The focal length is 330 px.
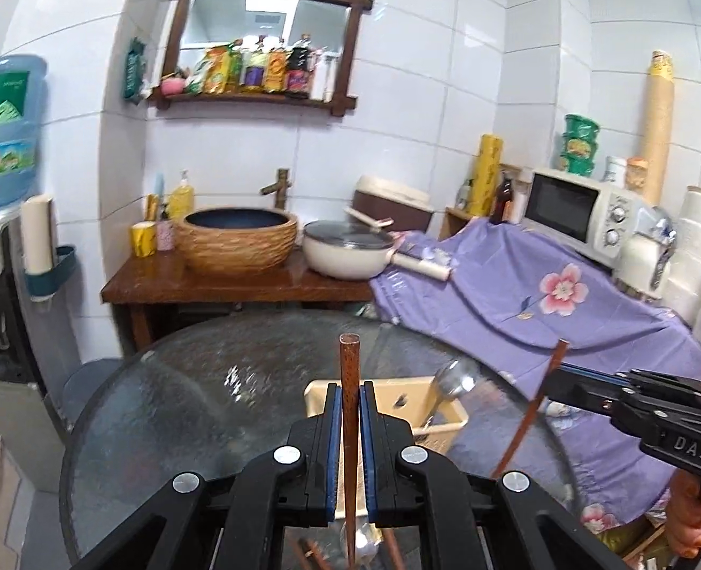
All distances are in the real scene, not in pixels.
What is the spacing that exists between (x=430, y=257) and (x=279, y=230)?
442 mm

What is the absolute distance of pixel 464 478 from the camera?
65 mm

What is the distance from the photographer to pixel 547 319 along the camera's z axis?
0.807 meters

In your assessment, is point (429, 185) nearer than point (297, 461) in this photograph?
No

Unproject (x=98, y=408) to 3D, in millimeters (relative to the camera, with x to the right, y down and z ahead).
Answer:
(-389, 181, 367)

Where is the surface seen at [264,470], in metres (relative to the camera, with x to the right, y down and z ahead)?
(-0.022, 0.047, 0.072)

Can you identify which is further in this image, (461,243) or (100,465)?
(461,243)

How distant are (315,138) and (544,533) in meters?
1.284

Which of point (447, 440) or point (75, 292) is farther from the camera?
point (75, 292)

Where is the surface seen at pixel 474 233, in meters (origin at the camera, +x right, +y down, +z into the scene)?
(0.472, -0.203, 1.184)

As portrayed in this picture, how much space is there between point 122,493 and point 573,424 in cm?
92.2

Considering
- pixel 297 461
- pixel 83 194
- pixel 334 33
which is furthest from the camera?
pixel 334 33

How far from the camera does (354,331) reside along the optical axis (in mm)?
711

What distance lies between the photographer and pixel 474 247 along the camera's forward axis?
114.7 centimetres

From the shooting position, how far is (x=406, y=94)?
1.177m

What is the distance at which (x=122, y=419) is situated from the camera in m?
0.365

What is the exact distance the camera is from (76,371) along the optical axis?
0.725 metres

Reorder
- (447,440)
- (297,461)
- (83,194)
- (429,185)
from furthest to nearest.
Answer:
(429,185) → (83,194) → (447,440) → (297,461)

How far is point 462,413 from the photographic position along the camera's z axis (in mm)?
280

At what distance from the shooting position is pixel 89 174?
62.9 centimetres

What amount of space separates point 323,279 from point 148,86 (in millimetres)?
828

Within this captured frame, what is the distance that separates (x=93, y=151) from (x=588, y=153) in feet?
5.047

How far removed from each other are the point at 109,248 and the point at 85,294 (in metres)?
0.160
